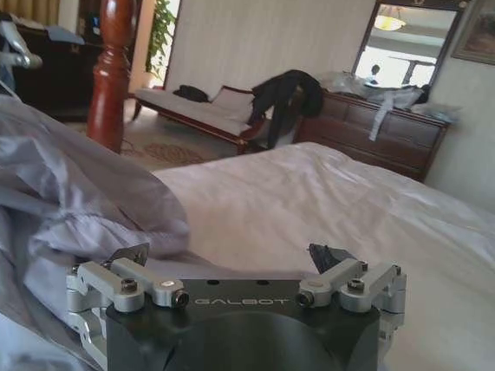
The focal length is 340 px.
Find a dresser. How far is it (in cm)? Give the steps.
Position in the image: (405, 147)
Edges: (319, 116), (435, 153)
Size in pixels = √((435 − 319)² + (153 − 116)²) = 122 px
True size ≈ 97.9 cm
Depth = focal length × true size / size in pixels = 340 × 97.9 / 122 = 272.8 cm
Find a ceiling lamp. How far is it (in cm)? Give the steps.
Position in the image: (386, 22)
Edges: (390, 6), (390, 30)
Size in pixels = 30 − 6 = 24 px
True size ≈ 21.4 cm
Depth = focal length × true size / size in pixels = 340 × 21.4 / 24 = 303.2 cm
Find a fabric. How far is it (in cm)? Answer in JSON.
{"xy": [257, 208], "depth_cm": 75.8}
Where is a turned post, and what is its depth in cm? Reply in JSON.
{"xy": [112, 70], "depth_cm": 83.6}
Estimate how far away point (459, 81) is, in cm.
288.0
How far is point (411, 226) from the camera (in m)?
0.919
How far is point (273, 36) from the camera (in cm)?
378.1
